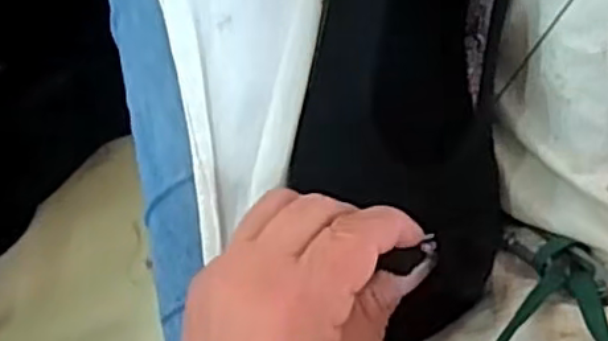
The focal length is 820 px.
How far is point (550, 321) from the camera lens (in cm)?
33.6

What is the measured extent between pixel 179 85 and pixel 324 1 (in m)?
0.08

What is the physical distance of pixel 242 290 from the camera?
1.031 feet

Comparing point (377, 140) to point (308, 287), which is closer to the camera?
point (308, 287)

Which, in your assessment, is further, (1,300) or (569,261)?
(1,300)

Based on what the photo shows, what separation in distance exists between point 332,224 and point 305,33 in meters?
0.11

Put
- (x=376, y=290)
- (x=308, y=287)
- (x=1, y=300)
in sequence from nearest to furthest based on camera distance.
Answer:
(x=308, y=287) → (x=376, y=290) → (x=1, y=300)

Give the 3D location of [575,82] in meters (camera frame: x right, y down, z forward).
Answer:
(0.123, -0.040, 0.359)

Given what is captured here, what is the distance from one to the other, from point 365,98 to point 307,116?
0.03 metres

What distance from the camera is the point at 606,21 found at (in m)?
0.34

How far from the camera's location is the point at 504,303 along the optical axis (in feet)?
1.16

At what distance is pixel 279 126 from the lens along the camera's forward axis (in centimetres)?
38.6

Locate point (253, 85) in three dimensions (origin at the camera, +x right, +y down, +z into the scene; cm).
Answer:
(-2.3, -4.0, 38.6)

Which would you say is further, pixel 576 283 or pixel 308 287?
pixel 576 283

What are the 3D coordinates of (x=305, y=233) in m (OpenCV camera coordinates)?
(0.001, 0.024, 0.320)

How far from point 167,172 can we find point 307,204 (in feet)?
0.34

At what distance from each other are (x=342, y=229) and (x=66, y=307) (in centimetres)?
63.7

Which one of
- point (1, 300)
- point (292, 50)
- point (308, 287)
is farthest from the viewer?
point (1, 300)

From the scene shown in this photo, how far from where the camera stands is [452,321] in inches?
14.41

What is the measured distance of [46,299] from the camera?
89.9 cm

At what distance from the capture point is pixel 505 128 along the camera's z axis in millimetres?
396

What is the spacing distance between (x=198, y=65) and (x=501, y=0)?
0.14m

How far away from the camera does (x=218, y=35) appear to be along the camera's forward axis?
38.3 cm
